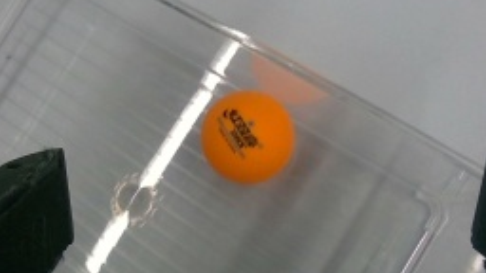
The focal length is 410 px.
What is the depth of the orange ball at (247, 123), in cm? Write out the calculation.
Actual size ≈ 3.7 cm
Edge pixels: (247, 91), (247, 182)
Apparent size = 182 - 91 = 91 px
Depth = focal length × actual size / apparent size = 410 × 3.7 / 91 = 16.7 cm
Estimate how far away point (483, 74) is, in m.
0.19
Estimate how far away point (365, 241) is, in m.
0.19
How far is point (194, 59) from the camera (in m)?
0.21
